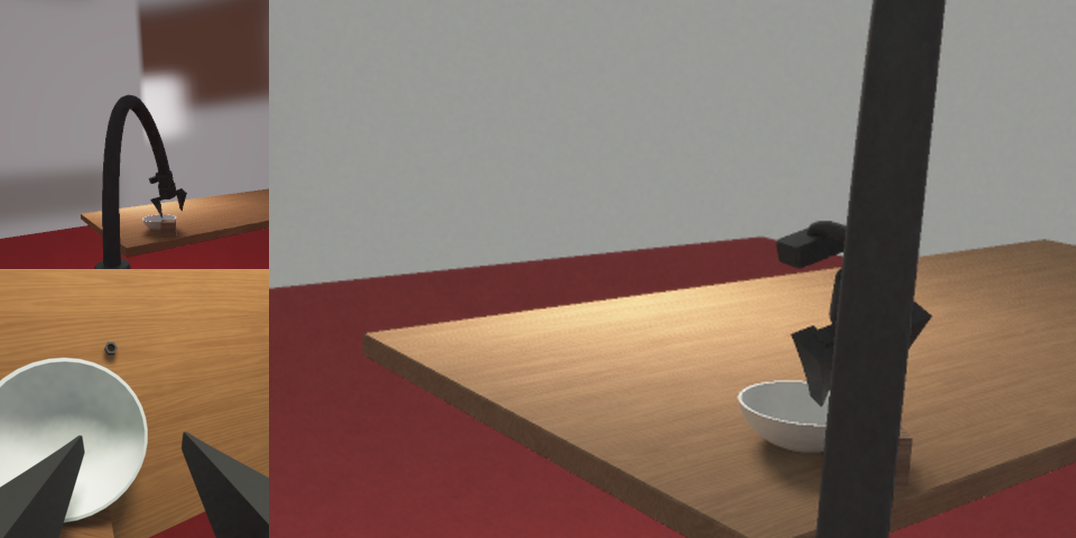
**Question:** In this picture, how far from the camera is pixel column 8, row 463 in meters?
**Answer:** about 0.137 metres

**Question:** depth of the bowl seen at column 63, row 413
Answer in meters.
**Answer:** about 0.166 metres

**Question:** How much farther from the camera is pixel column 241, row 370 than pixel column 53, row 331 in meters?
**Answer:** about 0.067 metres

